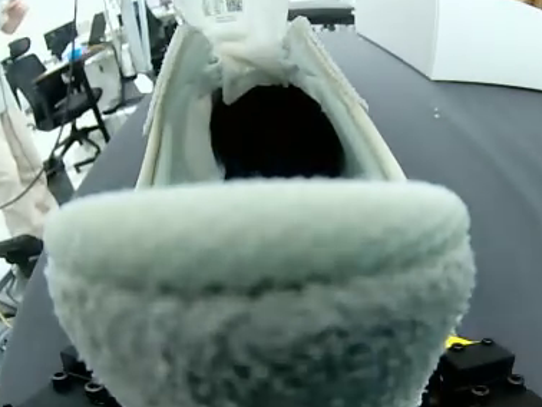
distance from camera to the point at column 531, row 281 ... 12 cm.
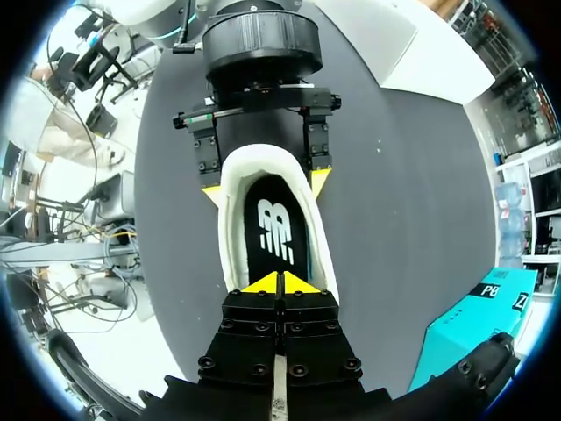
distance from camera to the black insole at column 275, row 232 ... 16 cm.
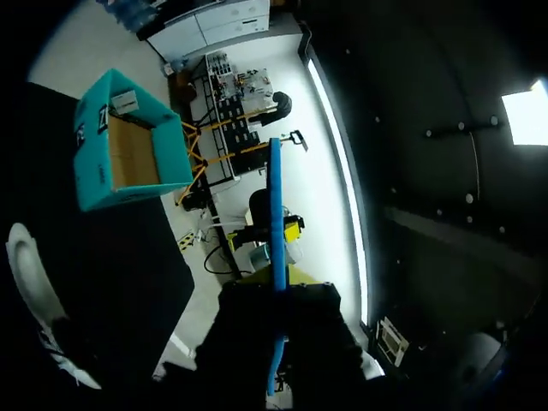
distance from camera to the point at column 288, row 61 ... 288 cm.
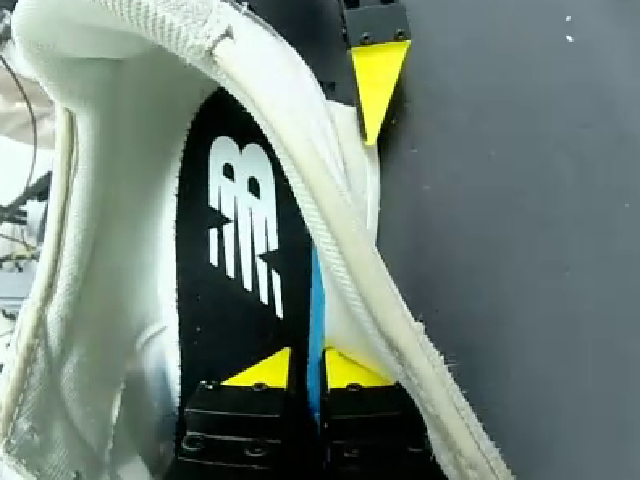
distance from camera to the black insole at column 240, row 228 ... 11 cm.
